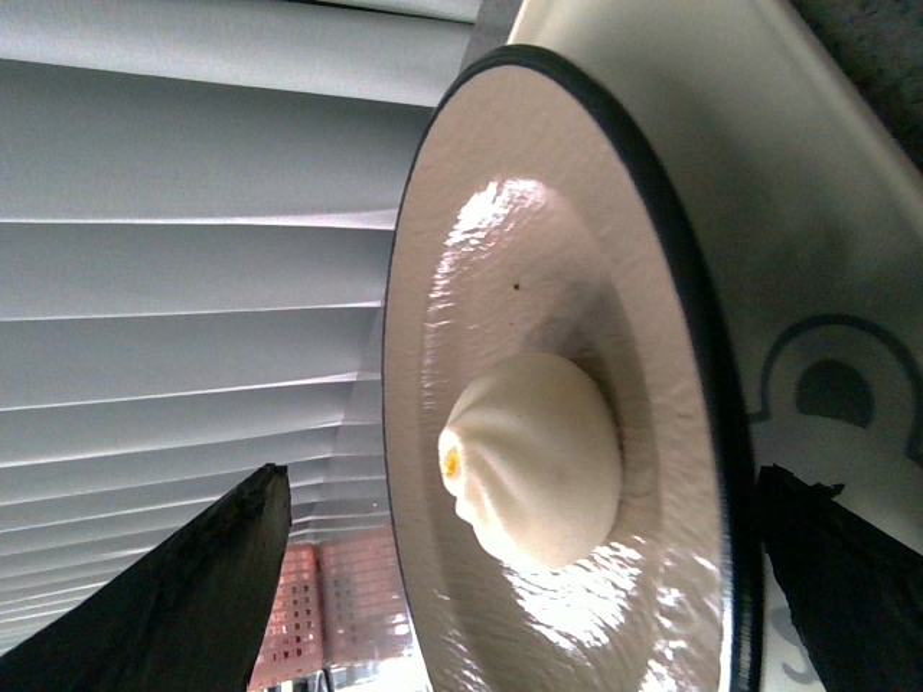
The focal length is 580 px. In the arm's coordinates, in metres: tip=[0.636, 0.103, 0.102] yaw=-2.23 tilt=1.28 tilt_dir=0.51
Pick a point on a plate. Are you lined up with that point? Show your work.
Plate: pixel (545, 237)
Going straight down, the gripper lands at: (783, 451)
Offset right in the image ≈ -0.057 m
Offset up in the image ≈ 0.046 m
Image right, in the arm's axes = (cos(yaw), sin(yaw)) = (cos(-2.23), sin(-2.23)) = (-0.612, -0.790)
Image up, in the arm's axes = (-sin(yaw), cos(yaw)) = (0.790, -0.612)
Move = offset right × image right + offset up × image up = -0.057 × (-0.612, -0.790) + 0.046 × (0.790, -0.612) = (0.071, 0.017) m
Target = tip + move = (0.636, 0.103) + (0.071, 0.017) = (0.707, 0.120) m
Length of the move = √(0.071² + 0.017²) = 0.073 m
Lined up (within 0.02 m)? 0.073 ≥ 0.02, so no
